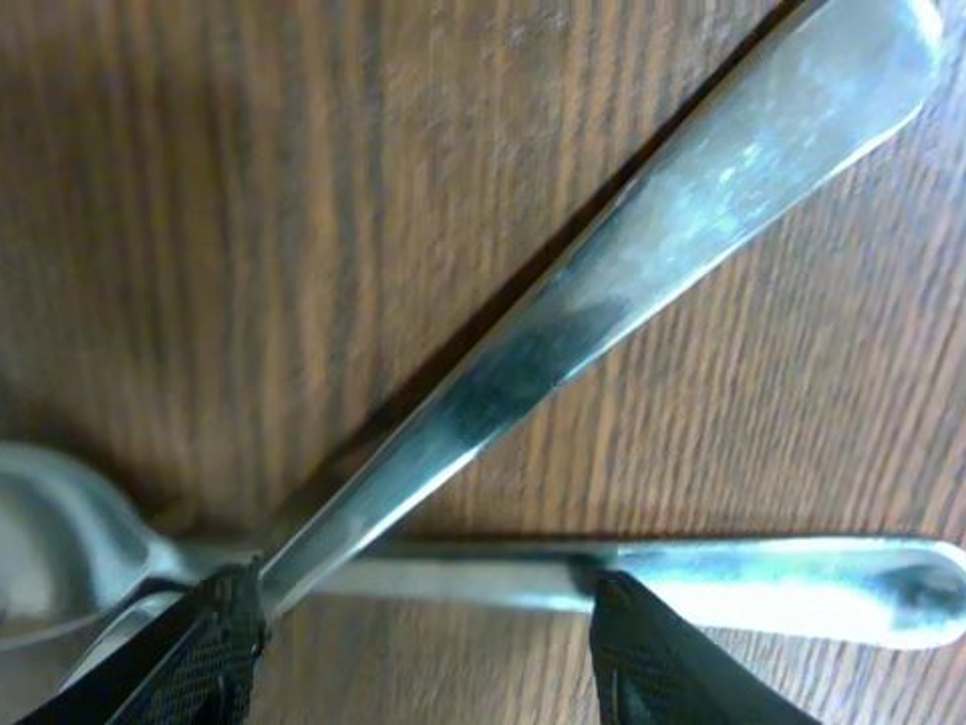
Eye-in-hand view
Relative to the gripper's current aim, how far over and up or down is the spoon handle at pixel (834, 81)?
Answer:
You'd go 49mm to the right and 69mm up.
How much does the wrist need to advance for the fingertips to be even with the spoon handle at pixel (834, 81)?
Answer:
Something like 12mm.
